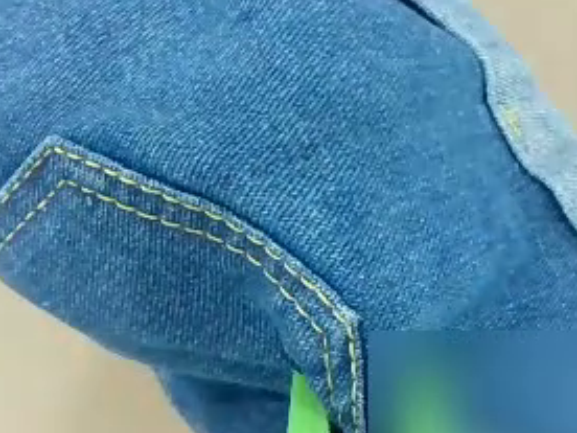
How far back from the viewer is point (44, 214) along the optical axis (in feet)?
0.444

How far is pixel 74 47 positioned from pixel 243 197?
0.148ft

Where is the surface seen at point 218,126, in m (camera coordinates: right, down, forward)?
(-0.012, -0.015, 0.129)

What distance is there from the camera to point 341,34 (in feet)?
0.446

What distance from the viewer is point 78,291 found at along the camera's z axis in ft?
0.469

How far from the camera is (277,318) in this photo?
0.129 meters

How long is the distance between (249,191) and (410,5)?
5.6 centimetres

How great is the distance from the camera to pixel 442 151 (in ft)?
0.439

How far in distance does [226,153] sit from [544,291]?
62 millimetres

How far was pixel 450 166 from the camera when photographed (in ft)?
0.438

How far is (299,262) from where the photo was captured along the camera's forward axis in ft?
0.405

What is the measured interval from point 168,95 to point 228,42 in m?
0.015

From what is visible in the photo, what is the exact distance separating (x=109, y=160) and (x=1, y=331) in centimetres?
31.3

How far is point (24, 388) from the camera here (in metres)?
0.403

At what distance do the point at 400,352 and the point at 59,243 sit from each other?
7.4 cm

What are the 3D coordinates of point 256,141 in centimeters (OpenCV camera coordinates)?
(-0.6, -1.3, 12.8)

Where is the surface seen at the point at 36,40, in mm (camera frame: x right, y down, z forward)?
(-49, -33, 138)

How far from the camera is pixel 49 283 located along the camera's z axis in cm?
14.4
